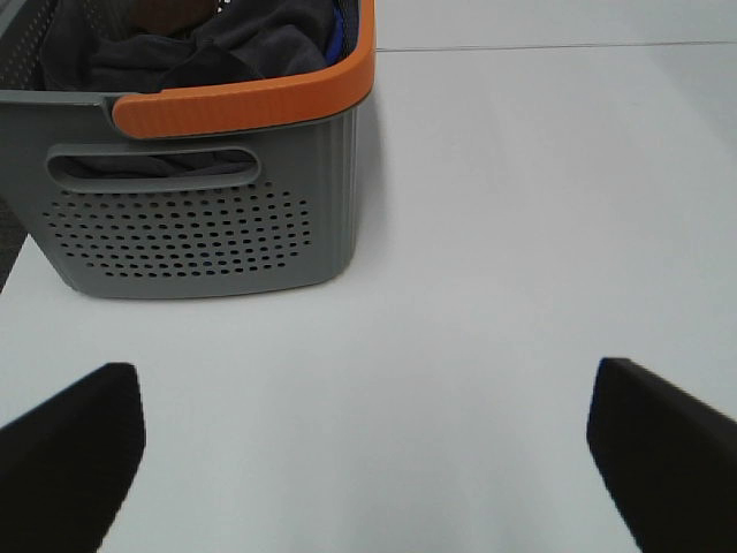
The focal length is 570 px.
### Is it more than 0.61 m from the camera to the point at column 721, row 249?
Nope

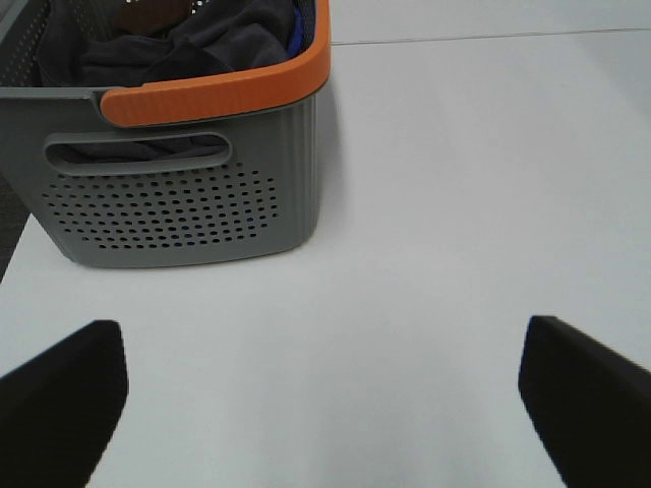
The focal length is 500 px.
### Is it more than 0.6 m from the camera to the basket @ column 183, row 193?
Nope

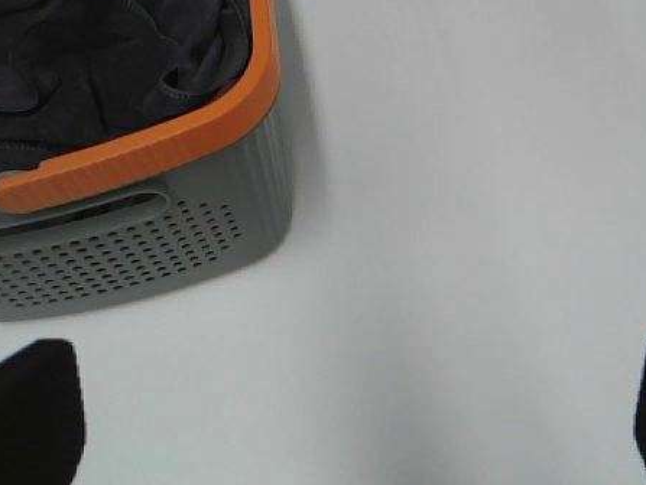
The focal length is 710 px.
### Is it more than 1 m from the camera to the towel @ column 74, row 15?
Nope

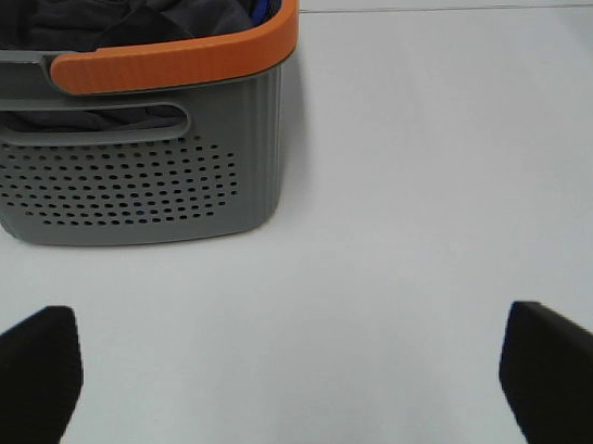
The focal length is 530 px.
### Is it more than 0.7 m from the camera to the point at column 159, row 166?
Nope

